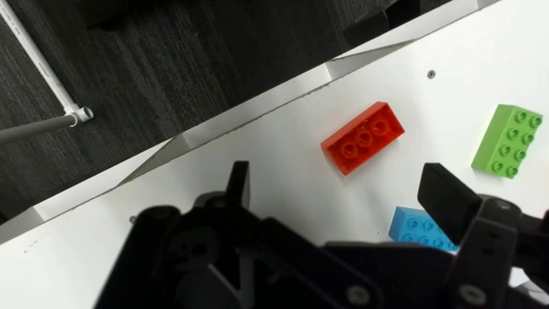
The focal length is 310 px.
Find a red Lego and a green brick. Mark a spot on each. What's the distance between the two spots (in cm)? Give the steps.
Red Lego: pixel (374, 129), depth ≈ 27.6 cm
Green brick: pixel (508, 138), depth ≈ 28.8 cm
Gap in the image plane ≈ 12.6 cm
Depth gap = 28.8 - 27.6 = 1.2 cm
Straight-line distance = √(gap in the image plane² + depth gap²) = √(12.6² + 1.2²) = 12.7 cm
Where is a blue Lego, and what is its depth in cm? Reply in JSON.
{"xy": [414, 228], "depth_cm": 29.7}
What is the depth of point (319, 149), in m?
0.291
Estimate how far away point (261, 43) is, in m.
1.071
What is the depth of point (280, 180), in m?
0.294
